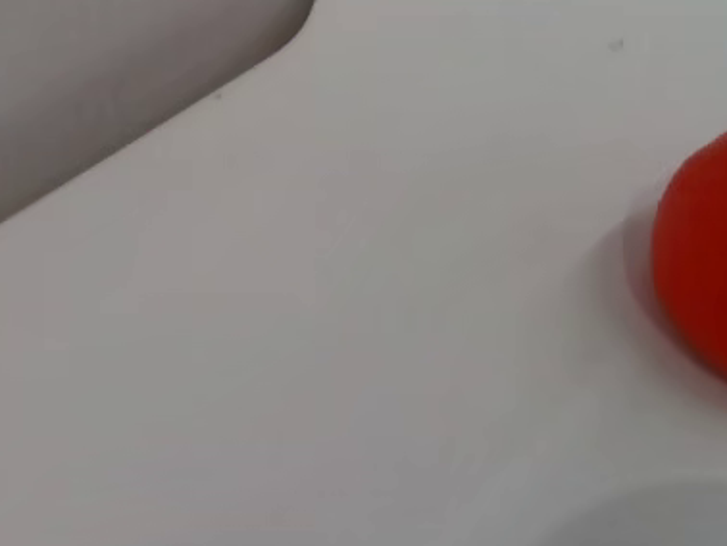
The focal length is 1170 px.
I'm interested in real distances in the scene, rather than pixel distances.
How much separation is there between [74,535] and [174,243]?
92mm

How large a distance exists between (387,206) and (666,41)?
0.127 m

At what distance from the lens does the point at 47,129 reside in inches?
14.59

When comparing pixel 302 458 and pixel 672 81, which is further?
pixel 672 81

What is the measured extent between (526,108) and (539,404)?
113 millimetres

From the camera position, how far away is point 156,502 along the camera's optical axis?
11.48 inches

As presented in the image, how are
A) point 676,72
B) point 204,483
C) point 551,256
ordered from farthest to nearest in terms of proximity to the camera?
point 676,72 > point 551,256 > point 204,483

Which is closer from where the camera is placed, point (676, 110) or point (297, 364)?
point (297, 364)

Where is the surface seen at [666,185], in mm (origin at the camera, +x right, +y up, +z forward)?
(95, 28, 364)

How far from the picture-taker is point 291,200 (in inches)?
13.90

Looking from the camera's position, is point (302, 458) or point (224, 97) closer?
point (302, 458)

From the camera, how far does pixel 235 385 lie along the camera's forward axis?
1.026 feet

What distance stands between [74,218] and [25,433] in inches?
2.81

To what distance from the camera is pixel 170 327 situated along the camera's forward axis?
32.3 centimetres

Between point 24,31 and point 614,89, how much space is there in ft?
0.610

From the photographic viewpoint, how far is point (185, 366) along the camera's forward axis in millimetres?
316

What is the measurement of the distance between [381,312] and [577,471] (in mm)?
71

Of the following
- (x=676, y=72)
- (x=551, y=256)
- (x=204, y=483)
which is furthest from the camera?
(x=676, y=72)

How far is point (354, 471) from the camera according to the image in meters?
0.299

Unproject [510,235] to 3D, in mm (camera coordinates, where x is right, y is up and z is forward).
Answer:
(44, 11, 348)

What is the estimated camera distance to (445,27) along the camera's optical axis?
1.324 ft

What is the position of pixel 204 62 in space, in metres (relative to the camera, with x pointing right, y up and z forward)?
(-0.054, 0.072, 0.408)

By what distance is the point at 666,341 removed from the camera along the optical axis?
0.327 metres
